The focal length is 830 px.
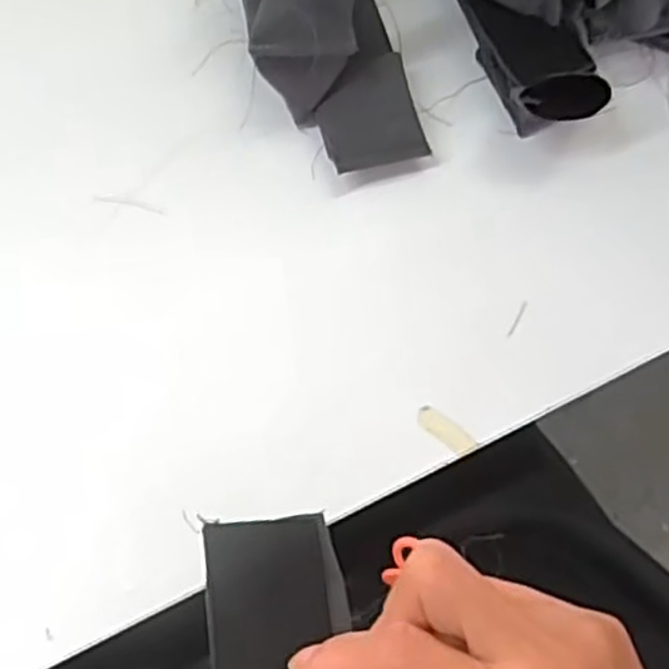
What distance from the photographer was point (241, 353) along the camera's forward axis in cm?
37.2

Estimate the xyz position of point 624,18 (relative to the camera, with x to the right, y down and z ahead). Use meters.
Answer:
(0.127, -0.140, 0.370)

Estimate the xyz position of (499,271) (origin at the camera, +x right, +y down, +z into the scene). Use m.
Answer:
(0.075, -0.030, 0.389)

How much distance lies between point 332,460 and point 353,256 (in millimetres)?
91

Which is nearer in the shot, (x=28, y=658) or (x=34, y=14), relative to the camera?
(x=28, y=658)

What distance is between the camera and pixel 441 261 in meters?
0.387

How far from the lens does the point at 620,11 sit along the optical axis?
0.367 meters

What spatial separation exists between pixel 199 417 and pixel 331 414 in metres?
0.058

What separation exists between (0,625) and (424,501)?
0.202 m

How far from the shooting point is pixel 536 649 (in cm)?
22.6

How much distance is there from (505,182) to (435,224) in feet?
0.133

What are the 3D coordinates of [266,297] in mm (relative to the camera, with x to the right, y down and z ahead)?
(-31, -17, 374)

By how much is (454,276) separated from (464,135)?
0.072m

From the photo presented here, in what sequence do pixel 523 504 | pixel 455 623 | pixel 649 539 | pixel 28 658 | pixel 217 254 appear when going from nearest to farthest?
pixel 455 623 → pixel 28 658 → pixel 217 254 → pixel 523 504 → pixel 649 539

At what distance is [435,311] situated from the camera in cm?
38.0

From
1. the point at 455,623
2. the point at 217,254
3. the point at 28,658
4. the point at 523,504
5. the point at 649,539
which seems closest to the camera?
the point at 455,623

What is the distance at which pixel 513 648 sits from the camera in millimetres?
225

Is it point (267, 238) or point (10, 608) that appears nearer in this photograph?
point (10, 608)

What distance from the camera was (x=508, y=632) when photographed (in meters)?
0.227

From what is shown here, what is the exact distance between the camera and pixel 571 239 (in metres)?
0.396

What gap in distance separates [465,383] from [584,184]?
116mm

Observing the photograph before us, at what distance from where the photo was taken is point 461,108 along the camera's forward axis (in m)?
0.406

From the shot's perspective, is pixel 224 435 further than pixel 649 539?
No
